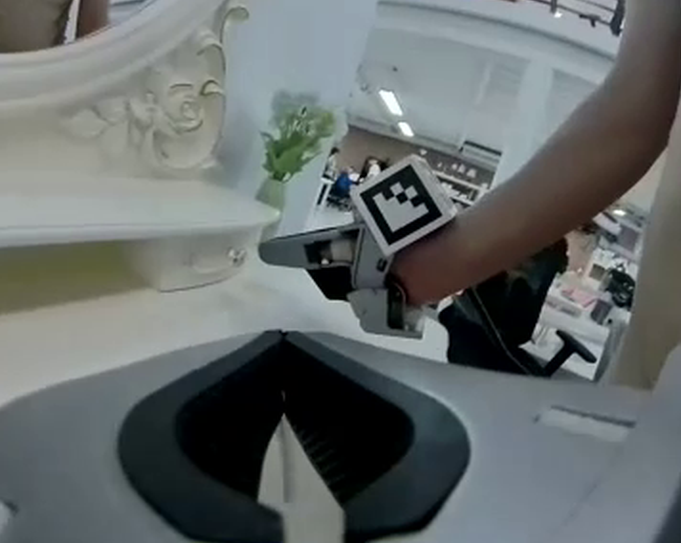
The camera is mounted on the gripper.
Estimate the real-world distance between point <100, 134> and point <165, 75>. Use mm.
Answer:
103 mm.
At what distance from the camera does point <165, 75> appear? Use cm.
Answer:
23.3 cm.
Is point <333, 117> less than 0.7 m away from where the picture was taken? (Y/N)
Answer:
Y.
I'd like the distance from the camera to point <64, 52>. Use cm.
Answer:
12.2 cm.
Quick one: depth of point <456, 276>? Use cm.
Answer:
24.8 cm.
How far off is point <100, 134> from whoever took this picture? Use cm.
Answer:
20.7 cm.
